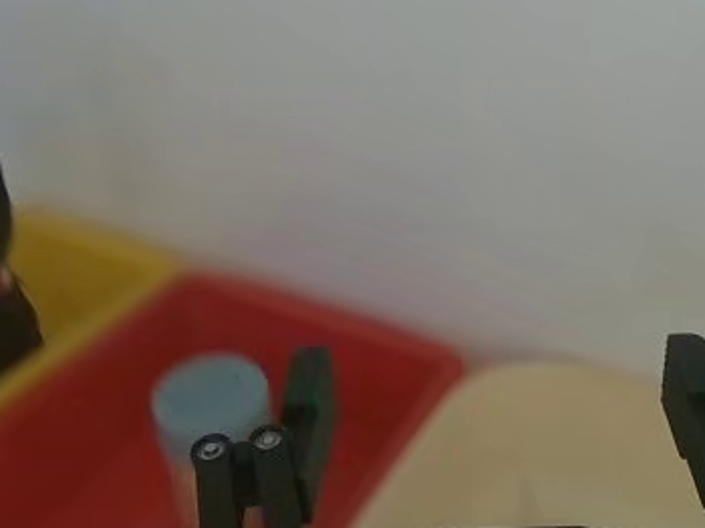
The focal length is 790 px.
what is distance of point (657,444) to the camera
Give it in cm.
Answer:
37.8 cm.
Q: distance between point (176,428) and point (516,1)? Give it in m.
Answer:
0.229 m.
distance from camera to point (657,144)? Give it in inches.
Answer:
12.8 in.
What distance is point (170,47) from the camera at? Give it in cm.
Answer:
46.6 cm.
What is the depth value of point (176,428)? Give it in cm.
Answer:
34.4 cm.
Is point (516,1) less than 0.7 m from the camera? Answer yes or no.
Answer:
Yes.
